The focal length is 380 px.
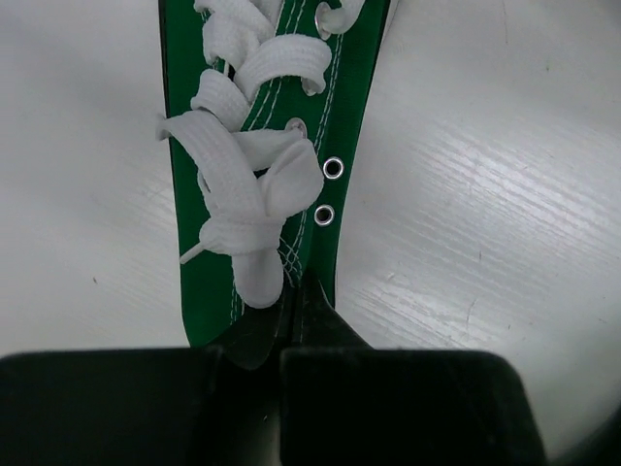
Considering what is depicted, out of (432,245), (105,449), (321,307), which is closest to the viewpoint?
(105,449)

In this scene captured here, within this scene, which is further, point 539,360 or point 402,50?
point 539,360

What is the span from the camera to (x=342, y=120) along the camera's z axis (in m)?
0.159

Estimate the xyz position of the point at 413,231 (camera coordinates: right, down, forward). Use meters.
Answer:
(0.047, -0.003, 0.178)

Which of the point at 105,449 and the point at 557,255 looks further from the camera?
the point at 557,255

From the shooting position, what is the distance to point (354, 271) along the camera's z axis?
184mm

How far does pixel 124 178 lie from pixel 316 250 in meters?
0.097

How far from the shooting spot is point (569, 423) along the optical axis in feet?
0.654

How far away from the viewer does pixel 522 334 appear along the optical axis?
0.188m

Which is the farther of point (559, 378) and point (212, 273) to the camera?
point (559, 378)

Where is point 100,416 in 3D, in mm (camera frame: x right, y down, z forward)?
(-17, 14, 30)

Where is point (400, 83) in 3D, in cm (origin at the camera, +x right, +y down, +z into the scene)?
(3.7, -6.6, 16.2)

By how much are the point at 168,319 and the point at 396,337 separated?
0.385ft

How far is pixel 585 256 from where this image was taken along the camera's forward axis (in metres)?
0.177

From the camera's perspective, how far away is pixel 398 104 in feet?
0.539

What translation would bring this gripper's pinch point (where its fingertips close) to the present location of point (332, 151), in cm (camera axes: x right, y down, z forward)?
(1.4, -5.3, 1.2)

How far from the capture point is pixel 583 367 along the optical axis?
191mm

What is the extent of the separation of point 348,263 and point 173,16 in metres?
0.126

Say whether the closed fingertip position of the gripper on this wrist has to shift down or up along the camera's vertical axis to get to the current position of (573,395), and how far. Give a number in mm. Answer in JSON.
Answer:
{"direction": "down", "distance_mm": 65}

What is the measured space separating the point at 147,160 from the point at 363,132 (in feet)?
0.328

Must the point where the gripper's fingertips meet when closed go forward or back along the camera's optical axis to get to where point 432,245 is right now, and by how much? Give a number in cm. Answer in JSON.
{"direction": "forward", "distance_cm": 3.0}

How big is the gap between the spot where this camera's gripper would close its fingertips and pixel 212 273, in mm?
38

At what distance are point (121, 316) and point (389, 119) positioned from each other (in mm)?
166

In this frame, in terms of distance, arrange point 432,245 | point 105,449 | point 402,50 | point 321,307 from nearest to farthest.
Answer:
1. point 105,449
2. point 321,307
3. point 402,50
4. point 432,245

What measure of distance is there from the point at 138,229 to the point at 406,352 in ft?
0.584

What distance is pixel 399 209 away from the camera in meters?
0.176

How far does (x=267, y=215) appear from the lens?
10.4 centimetres
